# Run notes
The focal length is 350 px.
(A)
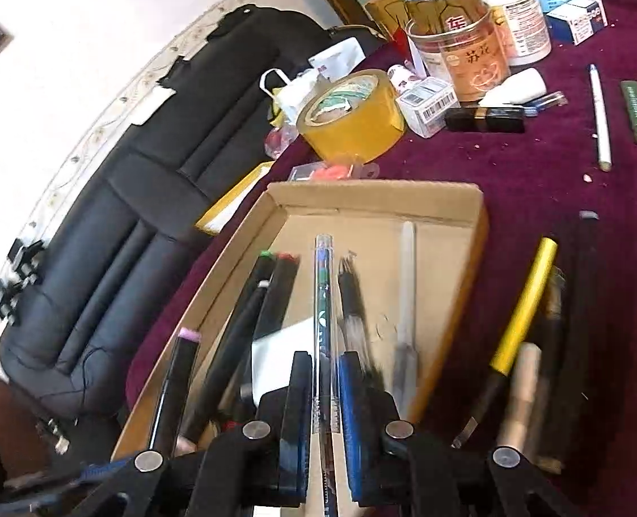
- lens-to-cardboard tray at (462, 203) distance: 20.6 cm
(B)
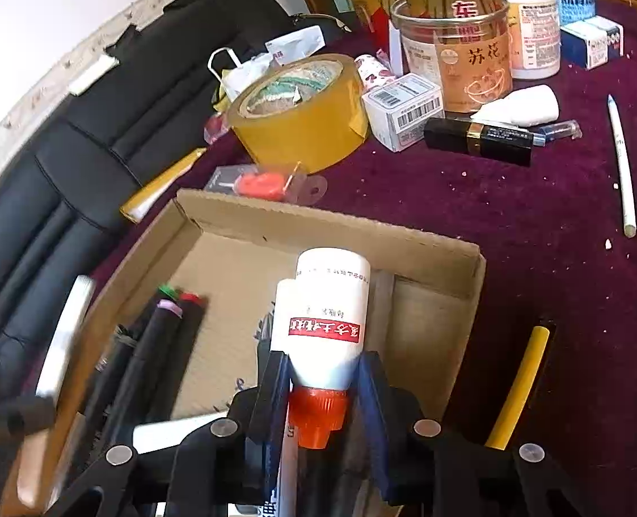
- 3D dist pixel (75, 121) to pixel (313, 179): 97.9 cm
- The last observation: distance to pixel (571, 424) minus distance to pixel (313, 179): -13.8 cm
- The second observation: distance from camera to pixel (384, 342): 15.6 cm
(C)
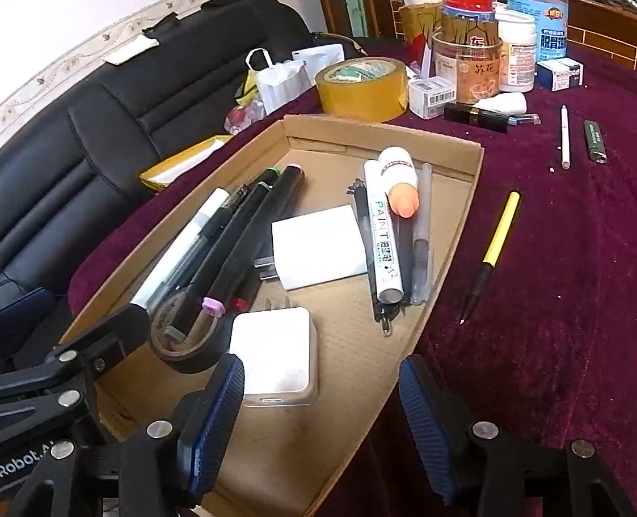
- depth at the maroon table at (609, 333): 16.4 cm
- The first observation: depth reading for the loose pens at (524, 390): 14.3 cm
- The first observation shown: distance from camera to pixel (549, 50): 26.0 cm
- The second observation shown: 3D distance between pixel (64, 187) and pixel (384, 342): 103.8 cm
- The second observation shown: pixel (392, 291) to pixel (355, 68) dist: 16.8 cm
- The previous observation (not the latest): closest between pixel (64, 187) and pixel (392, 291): pixel (392, 291)
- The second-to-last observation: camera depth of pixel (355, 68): 22.8 cm
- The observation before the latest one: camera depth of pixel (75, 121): 79.7 cm
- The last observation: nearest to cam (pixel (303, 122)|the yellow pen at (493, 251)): the yellow pen at (493, 251)
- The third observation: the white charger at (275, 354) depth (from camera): 17.6 cm
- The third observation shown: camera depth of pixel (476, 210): 25.6 cm
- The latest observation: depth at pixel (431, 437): 7.8 cm
